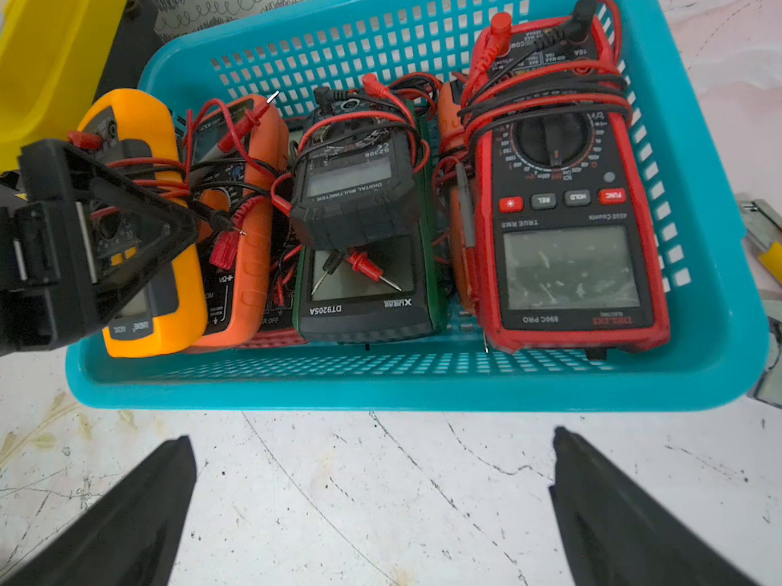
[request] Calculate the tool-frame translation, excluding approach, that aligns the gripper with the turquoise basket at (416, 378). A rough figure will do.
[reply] You'd move 0.02 metres to the right and 0.04 metres down.
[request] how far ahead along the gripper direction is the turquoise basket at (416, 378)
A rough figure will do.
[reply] I'd say 0.07 metres.
